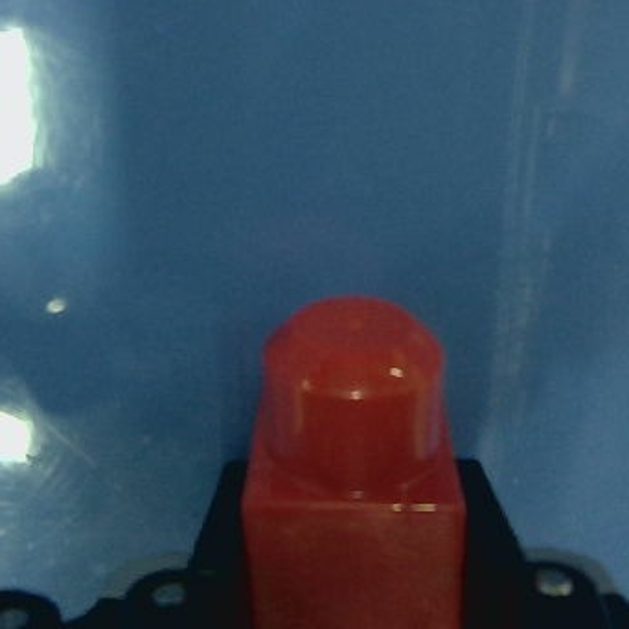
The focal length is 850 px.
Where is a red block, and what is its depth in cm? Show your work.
Location: (352, 497)
Edges: (249, 470), (455, 470)
Apparent size = 455 - 249 = 206 px
Actual size ≈ 3.1 cm
Distance from the camera = focal length · actual size / apparent size = 850 · 3.1 / 206 = 12.8 cm
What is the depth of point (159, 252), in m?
0.142
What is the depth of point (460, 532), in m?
0.124
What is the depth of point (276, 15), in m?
0.131
